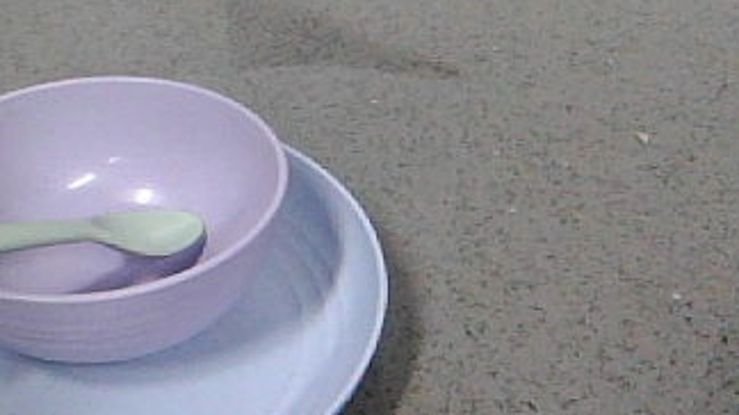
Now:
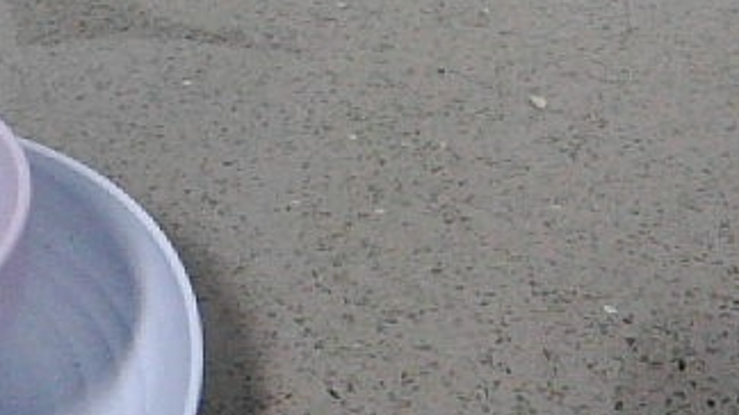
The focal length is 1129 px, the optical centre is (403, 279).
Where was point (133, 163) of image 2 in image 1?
[334, 158]
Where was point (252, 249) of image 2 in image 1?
[416, 228]
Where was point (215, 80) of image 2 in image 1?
[396, 101]
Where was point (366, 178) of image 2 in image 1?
[504, 184]
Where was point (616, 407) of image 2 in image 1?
[671, 362]
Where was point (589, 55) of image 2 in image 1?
[689, 104]
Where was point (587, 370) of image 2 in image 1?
[653, 336]
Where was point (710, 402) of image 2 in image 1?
out of view
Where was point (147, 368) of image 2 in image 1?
[345, 299]
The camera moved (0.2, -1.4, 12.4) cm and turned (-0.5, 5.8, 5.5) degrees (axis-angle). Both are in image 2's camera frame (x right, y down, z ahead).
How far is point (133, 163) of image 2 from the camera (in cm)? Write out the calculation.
In image 1: (334, 158)
Lens distortion: small
Corrected for the turn = (334, 158) rotated by (0.5, -5.8, -5.5) degrees = (206, 159)
Shift in x = 206 − 133 = 73 px
Pixels from centre = 206 − 403 = -197 px
Depth = (focal length × move right − pixels from centre × move ahead) / shift = (1129 × 0.2 − (-197) × 12.4) / 73 = (225.8 − (-2442.8)) / 73 = 2668.6 / 73 = 36.6 cm
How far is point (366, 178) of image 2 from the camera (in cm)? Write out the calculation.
In image 1: (504, 184)
Lens distortion: small
Corrected for the turn = (504, 184) rotated by (0.5, -5.8, -5.5) degrees = (380, 171)
Shift in x = 380 − 366 = 14 px
Pixels from centre = 380 − 403 = -23 px
Depth = (focal length × move right − pixels from centre × move ahead) / shift = (1129 × 0.2 − (-23) × 12.4) / 14 = (225.8 − (-285.2)) / 14 = 511 / 14 = 36.5 cm
